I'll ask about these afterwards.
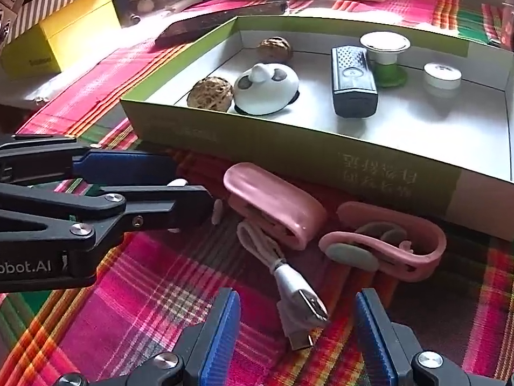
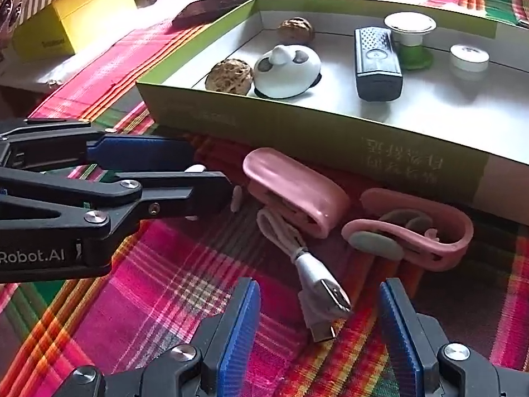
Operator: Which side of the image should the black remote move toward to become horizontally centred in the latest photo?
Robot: left
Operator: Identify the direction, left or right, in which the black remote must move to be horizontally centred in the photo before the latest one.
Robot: left
